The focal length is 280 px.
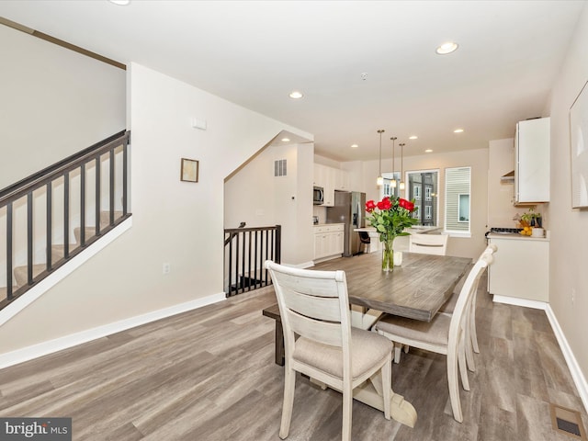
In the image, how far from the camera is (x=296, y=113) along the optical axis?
13.7ft

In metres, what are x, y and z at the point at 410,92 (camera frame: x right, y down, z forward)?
(1.39, -1.53, 3.37)

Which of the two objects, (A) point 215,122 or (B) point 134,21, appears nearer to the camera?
(B) point 134,21

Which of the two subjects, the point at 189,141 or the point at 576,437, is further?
the point at 189,141

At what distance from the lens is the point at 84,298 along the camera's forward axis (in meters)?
2.56

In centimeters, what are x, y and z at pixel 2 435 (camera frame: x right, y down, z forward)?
(-159, 117, 154)

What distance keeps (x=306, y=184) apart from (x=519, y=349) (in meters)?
4.10

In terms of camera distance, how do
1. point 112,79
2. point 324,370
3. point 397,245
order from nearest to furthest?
point 324,370
point 112,79
point 397,245

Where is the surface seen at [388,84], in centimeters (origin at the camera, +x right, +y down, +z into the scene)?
(106, -153, 318)

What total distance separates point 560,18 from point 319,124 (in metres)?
3.04

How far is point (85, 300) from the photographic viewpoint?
257 centimetres

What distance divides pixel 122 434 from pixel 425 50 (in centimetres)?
352

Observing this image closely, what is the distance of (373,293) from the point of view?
165cm

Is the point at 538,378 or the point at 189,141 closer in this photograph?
the point at 538,378

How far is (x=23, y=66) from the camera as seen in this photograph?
2.83m

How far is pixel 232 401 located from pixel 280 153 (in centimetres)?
466

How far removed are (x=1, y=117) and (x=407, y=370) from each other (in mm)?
4263

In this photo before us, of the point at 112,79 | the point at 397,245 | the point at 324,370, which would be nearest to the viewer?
the point at 324,370

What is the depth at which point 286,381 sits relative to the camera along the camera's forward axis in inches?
59.4

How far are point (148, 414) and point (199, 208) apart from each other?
2.27 metres

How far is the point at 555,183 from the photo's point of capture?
3.00 m

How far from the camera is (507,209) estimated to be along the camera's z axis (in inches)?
222

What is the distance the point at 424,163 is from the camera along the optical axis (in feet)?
22.9
